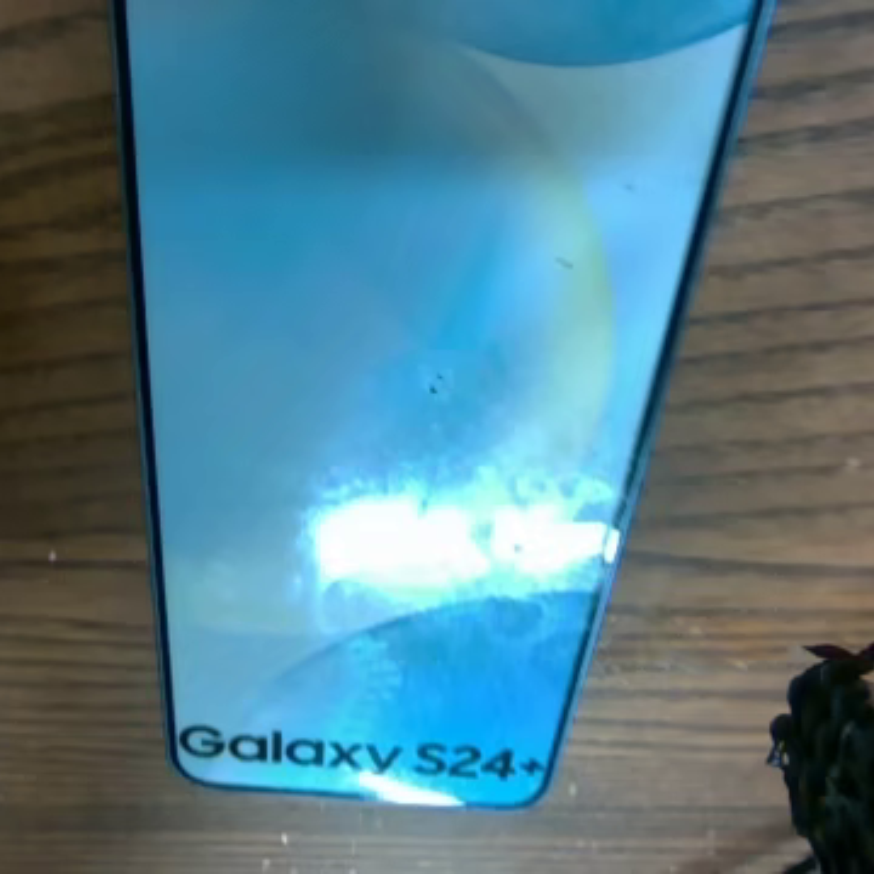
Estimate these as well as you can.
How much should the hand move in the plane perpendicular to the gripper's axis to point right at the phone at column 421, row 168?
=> right by 0.8 cm, up by 5.9 cm
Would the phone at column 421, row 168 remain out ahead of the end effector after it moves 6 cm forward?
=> no
